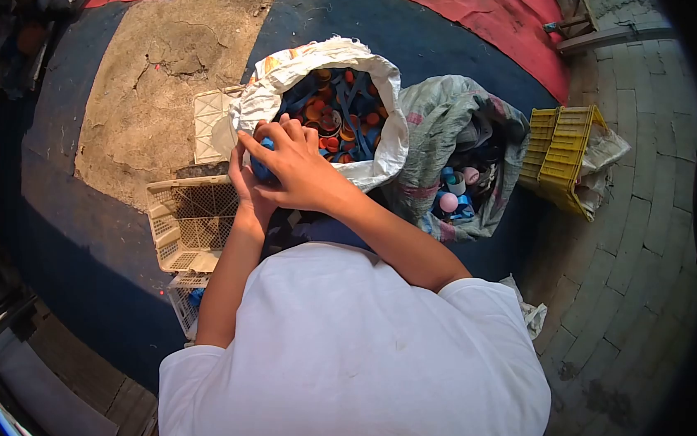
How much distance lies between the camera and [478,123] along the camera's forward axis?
2.213 feet

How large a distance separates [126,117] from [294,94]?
1.472 meters

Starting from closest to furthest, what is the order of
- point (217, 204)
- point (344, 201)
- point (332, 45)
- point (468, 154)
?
1. point (344, 201)
2. point (332, 45)
3. point (468, 154)
4. point (217, 204)

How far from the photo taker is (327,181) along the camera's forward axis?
32.7cm

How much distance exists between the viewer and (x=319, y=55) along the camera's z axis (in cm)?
41.2

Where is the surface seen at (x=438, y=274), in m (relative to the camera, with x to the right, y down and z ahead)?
(0.133, 0.083, 0.352)

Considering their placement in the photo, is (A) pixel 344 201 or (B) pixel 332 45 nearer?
(A) pixel 344 201

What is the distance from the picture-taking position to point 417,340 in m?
0.207

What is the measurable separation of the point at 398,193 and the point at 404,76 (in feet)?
3.204

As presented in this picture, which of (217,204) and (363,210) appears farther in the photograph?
(217,204)

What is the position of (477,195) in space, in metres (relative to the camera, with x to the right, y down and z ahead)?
(0.484, -0.078, 0.858)

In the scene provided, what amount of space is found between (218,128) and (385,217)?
38.1 centimetres

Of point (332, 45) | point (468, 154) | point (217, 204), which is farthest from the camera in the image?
point (217, 204)

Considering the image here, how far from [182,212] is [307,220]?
0.702m

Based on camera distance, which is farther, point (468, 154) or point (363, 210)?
point (468, 154)

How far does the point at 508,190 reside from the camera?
2.484ft

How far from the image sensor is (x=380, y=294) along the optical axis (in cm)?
27.8

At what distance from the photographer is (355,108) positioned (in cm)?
55.8

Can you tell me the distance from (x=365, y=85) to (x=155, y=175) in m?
1.425

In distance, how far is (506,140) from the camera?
29.34 inches

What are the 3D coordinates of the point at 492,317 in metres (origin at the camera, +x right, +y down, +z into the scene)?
(0.177, 0.121, 0.255)

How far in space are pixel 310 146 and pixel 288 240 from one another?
214 millimetres

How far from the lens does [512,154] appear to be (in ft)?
2.407
